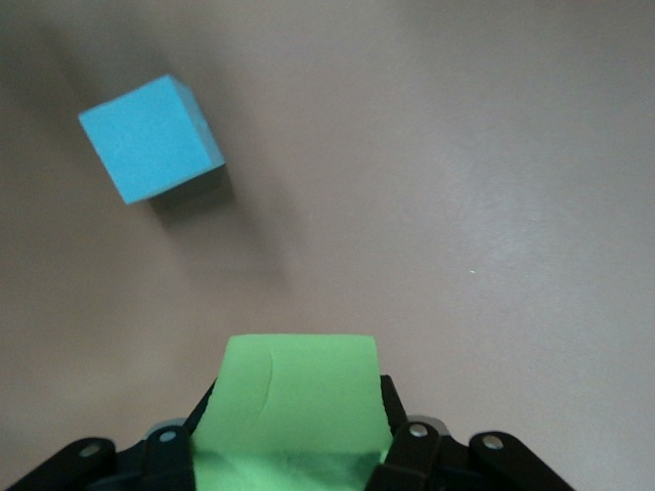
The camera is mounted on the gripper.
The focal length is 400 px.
I want the one farther from the camera, the green block at column 290, row 394 or the surface at column 387, row 452. -> green block at column 290, row 394
I want the one farther from the camera, the surface at column 604, row 54 or the surface at column 78, row 197. -> surface at column 78, row 197
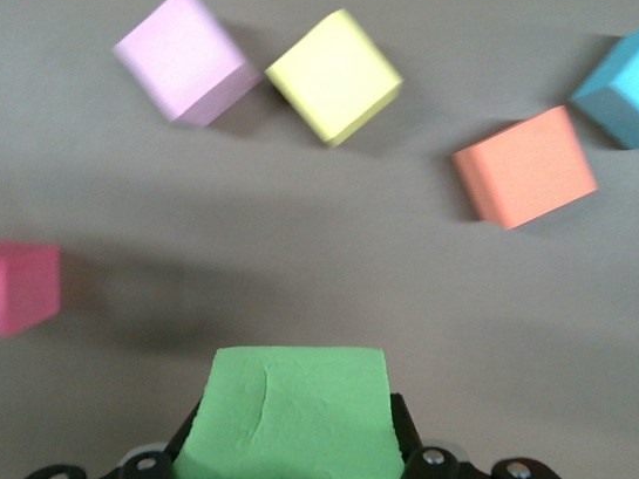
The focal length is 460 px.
I want the one farther from the camera, the green block at column 289, row 425 or the surface at column 578, row 90. -> surface at column 578, row 90
I want the one farther from the camera, the surface at column 632, row 421 or the surface at column 224, row 467. -> surface at column 632, row 421
